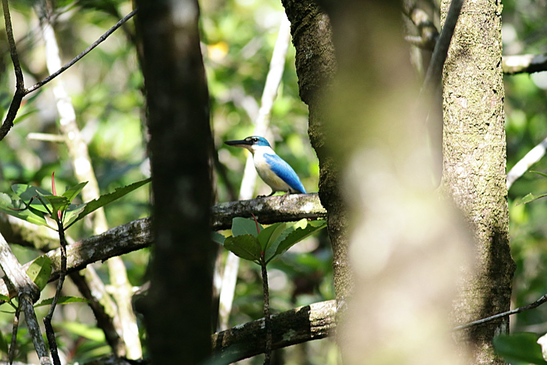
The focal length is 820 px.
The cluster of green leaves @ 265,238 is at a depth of 1.34 m.
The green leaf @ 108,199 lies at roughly 1.45 m from the camera.
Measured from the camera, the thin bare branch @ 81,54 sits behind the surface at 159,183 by 0.42 m.
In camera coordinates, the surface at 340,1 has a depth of 1.24 m.
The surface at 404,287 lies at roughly 1.18 m from the camera.
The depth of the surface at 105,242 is 1.52 m.
